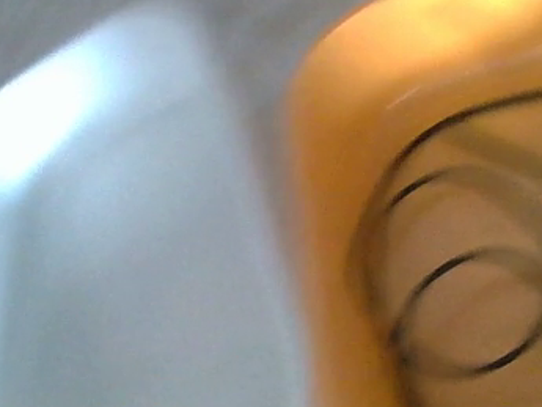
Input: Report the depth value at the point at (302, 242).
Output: Its depth is about 9.1 inches.
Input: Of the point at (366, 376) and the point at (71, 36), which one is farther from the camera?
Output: The point at (71, 36), by depth.
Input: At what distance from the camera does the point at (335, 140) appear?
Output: Estimated at 10.9 inches.
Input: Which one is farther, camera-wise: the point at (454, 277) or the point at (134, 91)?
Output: That would be the point at (134, 91).
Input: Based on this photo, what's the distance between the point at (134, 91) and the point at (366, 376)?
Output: About 8.5 inches.
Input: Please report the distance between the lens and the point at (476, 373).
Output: 9.6 inches or so.
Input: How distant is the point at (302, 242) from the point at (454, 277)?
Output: Close to 3.0 inches.
